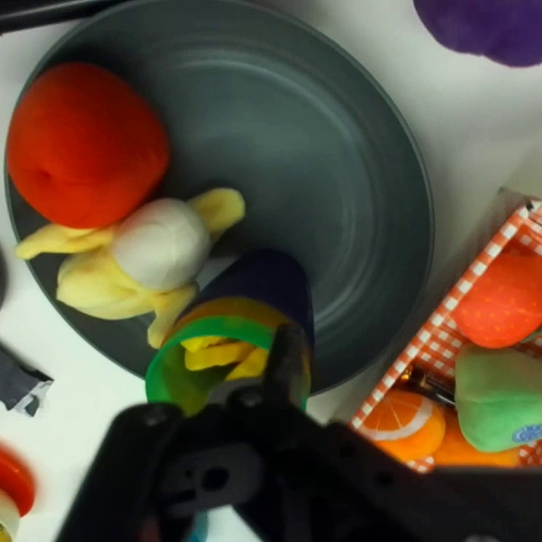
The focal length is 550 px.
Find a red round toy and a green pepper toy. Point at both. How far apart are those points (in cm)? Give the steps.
Red round toy: pixel (88, 142), depth ≈ 26.3 cm
Green pepper toy: pixel (516, 394), depth ≈ 31.9 cm
Difference across the image ≈ 25.8 cm
Depth difference = 31.9 - 26.3 = 5.6 cm
Distance = √(difference across the image² + depth difference²) = √(25.8² + 5.6²) = 26.4 cm
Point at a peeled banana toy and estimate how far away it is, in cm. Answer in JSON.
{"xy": [158, 244], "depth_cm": 28.7}
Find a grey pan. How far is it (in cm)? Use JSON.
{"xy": [340, 165], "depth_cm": 32.6}
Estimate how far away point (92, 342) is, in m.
0.366
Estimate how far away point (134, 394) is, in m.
0.430
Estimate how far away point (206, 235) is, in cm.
29.8
